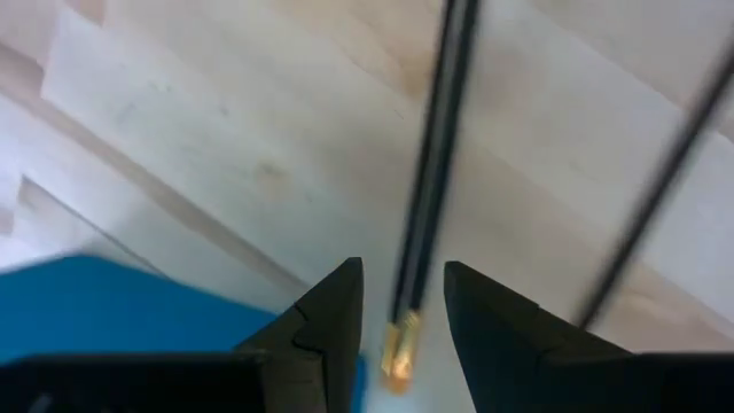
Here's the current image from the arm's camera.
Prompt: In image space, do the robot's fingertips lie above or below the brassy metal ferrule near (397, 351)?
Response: In the photo, the robot's fingertips are above the brassy metal ferrule near (397, 351).

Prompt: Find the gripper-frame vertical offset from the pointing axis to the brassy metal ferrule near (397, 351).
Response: Move the gripper 5.7 centimeters down.

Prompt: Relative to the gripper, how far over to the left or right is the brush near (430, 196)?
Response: Something like 1.2 centimeters right.

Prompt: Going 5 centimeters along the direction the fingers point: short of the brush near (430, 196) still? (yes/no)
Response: no

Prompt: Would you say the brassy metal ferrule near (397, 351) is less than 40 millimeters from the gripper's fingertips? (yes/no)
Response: no

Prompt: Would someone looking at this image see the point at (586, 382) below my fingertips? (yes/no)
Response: Yes.

